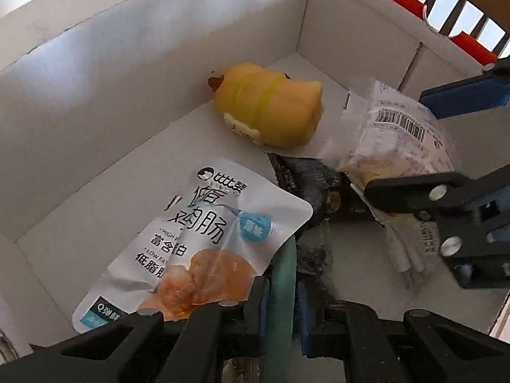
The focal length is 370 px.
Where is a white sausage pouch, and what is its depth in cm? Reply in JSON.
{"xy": [209, 243], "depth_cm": 16.0}
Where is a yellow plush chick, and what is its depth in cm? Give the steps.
Location: (268, 103)
Edges: (256, 143), (276, 71)
Size in the image = sqrt((276 - 256)**2 + (143 - 71)**2) = 75 px
Real size ~ 4.8 cm
Depth = focal length * real size / size in the image = 370 * 4.8 / 75 = 23.7 cm
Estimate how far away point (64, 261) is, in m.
0.193
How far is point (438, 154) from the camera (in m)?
0.166
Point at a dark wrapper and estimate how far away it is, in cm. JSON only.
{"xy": [312, 184], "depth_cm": 20.6}
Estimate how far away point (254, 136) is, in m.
0.232
